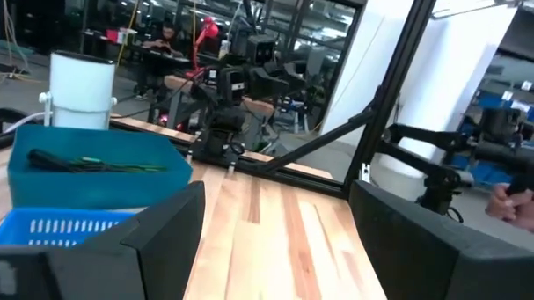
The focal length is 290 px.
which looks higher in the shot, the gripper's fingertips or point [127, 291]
the gripper's fingertips
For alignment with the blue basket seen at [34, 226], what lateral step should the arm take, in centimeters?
25.6 left
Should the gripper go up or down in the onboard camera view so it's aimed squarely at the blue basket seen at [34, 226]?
down
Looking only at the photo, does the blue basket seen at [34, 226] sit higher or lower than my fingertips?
lower
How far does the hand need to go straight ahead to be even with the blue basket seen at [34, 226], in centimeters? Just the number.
16.8
